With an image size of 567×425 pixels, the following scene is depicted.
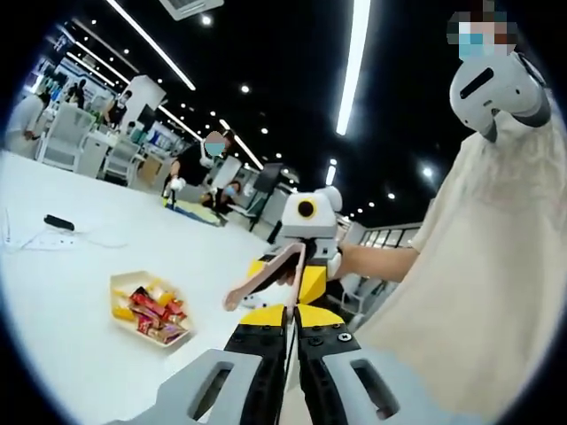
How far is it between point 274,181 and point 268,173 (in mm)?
164

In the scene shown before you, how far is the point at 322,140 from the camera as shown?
3641 mm

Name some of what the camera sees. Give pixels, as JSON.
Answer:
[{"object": "white hexagonal container", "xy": [125, 321]}, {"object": "white table", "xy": [79, 274]}, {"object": "beige garment", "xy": [479, 266]}]

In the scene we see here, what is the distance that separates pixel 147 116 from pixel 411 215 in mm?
6513

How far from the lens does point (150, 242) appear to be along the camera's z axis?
0.542m

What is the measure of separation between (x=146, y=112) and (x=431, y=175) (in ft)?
17.534

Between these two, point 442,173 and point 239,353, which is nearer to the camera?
point 239,353

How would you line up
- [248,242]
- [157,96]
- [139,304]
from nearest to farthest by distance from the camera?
[139,304]
[248,242]
[157,96]

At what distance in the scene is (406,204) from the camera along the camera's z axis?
155.41 inches

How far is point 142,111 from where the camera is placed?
87.39 inches

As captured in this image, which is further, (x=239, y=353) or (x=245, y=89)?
(x=245, y=89)

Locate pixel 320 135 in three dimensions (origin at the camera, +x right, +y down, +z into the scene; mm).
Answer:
(673, -1661, 3557)

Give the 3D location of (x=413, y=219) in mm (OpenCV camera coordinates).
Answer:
(3366, 54, 4219)

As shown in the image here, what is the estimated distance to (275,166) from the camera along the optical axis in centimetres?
222.7

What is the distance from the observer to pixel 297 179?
18.121ft

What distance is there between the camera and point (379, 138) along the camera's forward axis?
2673 millimetres

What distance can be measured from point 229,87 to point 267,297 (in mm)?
4070

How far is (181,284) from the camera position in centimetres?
46.1
